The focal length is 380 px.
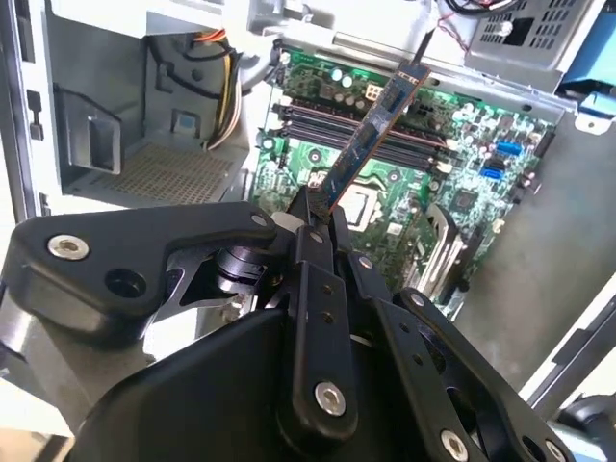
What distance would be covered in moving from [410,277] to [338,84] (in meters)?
0.178

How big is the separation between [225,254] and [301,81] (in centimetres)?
24.7

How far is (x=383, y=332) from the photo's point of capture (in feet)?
0.289

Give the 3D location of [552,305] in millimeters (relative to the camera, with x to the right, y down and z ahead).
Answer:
(188, 58, 288)

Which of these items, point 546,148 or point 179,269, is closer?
point 179,269

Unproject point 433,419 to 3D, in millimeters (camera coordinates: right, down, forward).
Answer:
(23, 34, 67)

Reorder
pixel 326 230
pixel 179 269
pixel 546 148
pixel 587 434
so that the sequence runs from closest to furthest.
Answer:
1. pixel 179 269
2. pixel 326 230
3. pixel 546 148
4. pixel 587 434

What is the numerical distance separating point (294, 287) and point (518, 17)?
0.810 feet

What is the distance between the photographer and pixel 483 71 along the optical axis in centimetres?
27.4

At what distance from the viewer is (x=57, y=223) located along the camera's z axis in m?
0.070

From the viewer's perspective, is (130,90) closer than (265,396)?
No

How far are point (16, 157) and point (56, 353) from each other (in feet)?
0.576

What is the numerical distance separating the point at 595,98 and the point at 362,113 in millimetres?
169

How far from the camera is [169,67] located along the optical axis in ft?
1.051

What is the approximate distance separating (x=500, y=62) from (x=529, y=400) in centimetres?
23.4

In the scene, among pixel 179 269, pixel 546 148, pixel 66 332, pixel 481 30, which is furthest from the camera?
pixel 546 148

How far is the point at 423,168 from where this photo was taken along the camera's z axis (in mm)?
340

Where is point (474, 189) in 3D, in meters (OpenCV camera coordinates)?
(0.156, -0.038, 0.354)

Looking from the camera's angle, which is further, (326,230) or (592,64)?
(592,64)

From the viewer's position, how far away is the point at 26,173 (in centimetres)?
19.6

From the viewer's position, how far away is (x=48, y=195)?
0.207 metres

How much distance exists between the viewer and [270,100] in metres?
0.324

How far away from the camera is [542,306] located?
298mm
